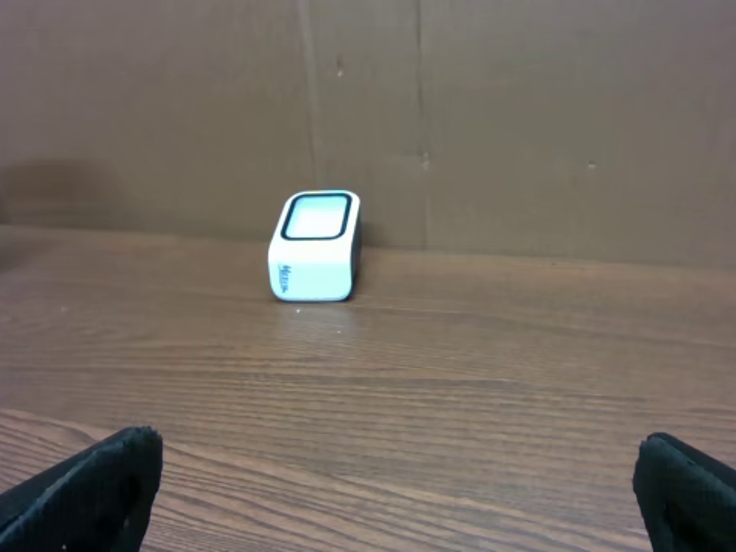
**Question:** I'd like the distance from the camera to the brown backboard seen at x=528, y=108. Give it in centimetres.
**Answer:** 53.3

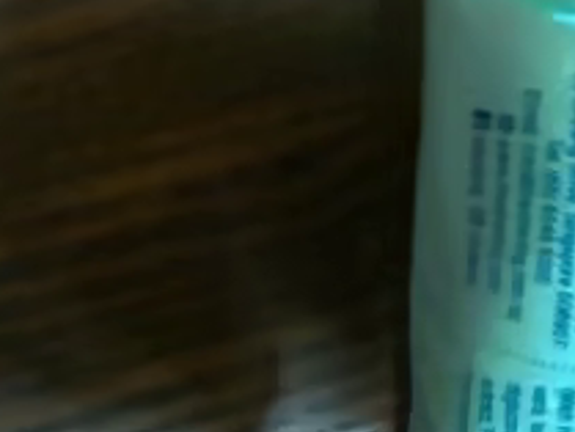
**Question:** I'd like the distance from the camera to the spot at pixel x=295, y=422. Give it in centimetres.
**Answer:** 10.9

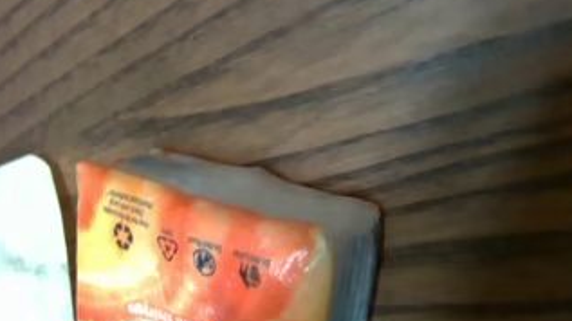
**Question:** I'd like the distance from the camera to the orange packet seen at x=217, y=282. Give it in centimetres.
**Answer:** 9.2

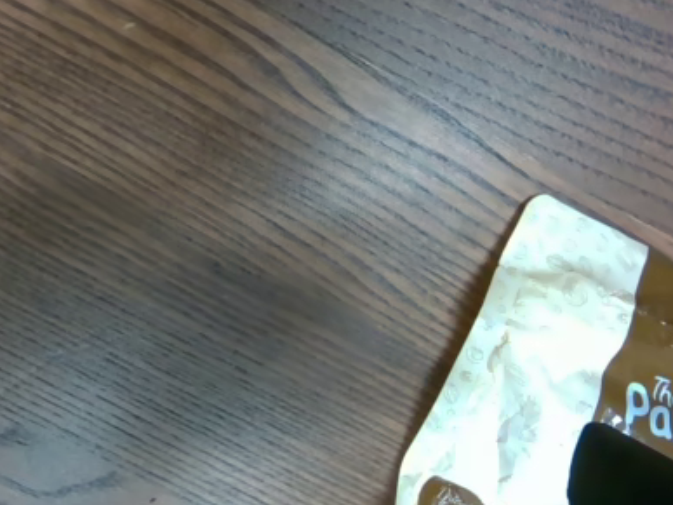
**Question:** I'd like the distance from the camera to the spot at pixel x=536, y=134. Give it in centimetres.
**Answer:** 19.2

